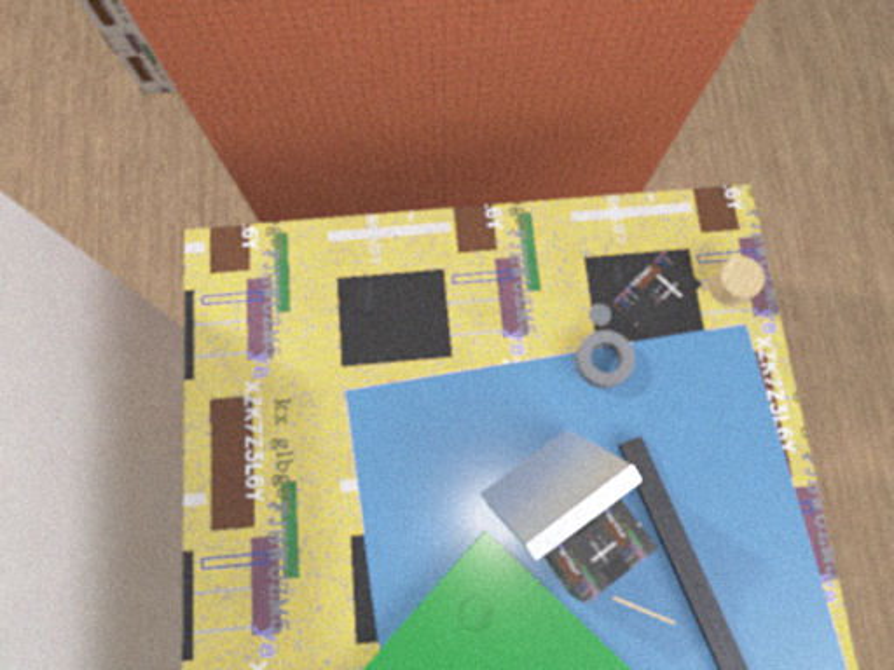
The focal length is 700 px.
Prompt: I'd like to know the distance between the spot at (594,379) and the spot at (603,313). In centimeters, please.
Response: 8 centimeters

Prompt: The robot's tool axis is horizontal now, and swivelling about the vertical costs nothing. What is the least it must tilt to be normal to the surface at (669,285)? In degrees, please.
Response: 90°

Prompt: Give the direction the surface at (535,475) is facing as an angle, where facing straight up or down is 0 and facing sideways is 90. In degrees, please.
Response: 64°

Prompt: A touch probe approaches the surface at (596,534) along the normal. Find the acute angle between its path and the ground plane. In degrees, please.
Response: 90°

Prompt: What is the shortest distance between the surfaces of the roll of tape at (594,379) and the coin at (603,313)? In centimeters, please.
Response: 1 centimeter

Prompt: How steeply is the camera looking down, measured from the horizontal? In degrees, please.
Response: 75°

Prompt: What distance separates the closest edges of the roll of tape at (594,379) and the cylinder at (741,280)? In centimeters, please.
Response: 11 centimeters

